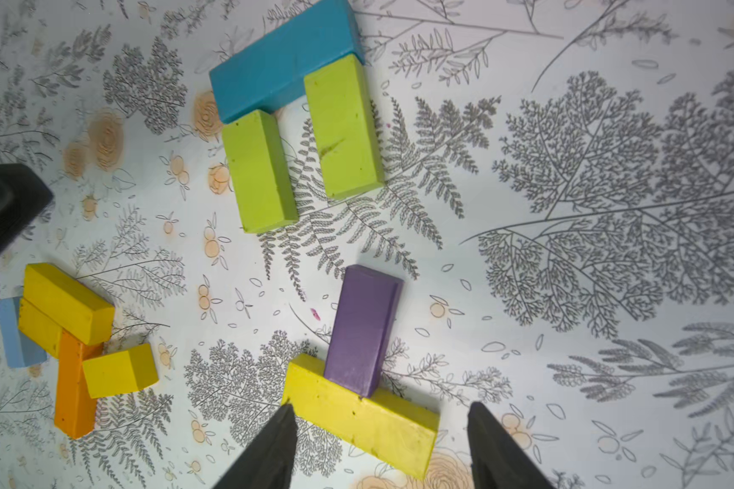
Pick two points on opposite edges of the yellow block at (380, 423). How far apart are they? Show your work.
Physical size: about 8.8 cm
Edge pixels: (286, 378), (433, 449)
Size in the image = sqrt((433 - 286)^2 + (449 - 378)^2) = 163 px
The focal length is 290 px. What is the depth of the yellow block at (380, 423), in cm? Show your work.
Depth = focal length * physical size / size in the image = 290 * 8.8 / 163 = 15.7 cm
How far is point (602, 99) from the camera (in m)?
0.121
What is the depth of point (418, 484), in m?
0.161
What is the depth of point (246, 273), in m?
0.187
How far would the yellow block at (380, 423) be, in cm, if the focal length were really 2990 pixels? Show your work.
Depth = focal length * physical size / size in the image = 2990 * 8.8 / 163 = 161.4 cm
